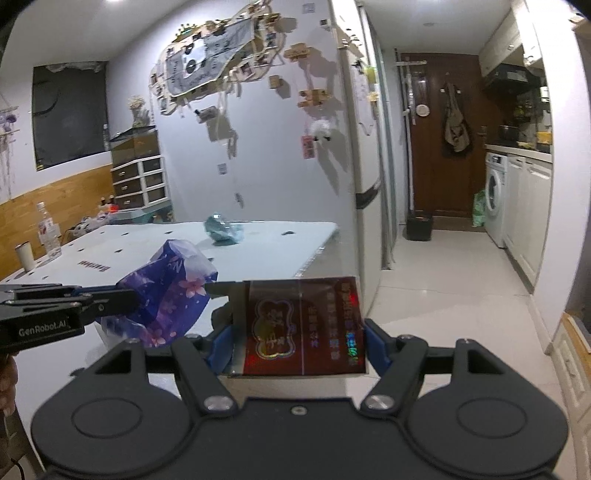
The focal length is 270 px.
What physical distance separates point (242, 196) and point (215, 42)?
0.874 meters

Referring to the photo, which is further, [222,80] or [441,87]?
[441,87]

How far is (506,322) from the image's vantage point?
1216 millimetres

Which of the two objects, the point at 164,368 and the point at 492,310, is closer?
the point at 164,368

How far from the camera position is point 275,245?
1.868ft

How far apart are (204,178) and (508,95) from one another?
321.2cm

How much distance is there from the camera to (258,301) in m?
0.125

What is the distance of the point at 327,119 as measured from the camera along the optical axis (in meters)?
1.051

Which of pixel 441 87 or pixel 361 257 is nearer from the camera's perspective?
pixel 361 257

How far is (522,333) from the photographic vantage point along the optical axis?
3.613ft

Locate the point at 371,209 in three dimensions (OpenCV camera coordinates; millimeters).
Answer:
(360, -241, 1382)

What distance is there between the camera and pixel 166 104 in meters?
1.327

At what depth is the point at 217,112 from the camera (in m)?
1.225

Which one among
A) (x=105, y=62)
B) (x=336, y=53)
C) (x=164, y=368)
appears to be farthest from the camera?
(x=105, y=62)

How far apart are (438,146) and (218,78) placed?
97.33 inches

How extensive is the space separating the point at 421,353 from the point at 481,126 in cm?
333.9

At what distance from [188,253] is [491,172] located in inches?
109.33

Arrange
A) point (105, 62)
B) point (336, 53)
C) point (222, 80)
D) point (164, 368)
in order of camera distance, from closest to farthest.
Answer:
1. point (164, 368)
2. point (336, 53)
3. point (222, 80)
4. point (105, 62)

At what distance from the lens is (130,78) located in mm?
1345

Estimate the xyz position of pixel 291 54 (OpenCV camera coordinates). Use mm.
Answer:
(-46, -873, 952)

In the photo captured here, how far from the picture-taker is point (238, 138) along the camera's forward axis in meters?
1.248

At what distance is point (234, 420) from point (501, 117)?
349.1 cm

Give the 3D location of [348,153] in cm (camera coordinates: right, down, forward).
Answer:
(19.5, -43.1, 108.4)
